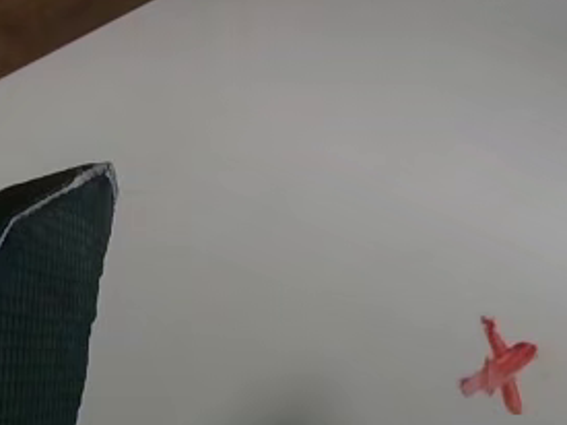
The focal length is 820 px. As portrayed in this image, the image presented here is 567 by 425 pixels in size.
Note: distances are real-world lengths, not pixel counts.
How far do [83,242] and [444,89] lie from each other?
15.1 cm

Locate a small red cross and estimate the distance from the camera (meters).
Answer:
(497, 364), 0.166 meters

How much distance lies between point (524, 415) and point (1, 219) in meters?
0.12

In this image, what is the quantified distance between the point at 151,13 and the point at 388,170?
8.7cm

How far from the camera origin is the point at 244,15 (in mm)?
239

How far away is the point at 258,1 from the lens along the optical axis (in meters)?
0.24

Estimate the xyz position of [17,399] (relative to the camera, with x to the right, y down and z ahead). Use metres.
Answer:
(-0.024, 0.017, 0.076)

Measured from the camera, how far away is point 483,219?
0.19 m

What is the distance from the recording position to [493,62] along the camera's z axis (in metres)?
0.23

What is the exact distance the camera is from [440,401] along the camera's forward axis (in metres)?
0.16

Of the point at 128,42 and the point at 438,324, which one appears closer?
the point at 438,324

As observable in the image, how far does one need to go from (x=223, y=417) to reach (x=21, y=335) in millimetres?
79

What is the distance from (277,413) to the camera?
153 mm

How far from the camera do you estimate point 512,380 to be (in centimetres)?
16.4

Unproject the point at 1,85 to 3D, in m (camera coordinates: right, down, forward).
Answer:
(-0.071, -0.032, 0.205)

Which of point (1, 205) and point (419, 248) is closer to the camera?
point (1, 205)

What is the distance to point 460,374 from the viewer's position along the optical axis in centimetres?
16.4

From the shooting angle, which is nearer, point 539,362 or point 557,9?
point 539,362
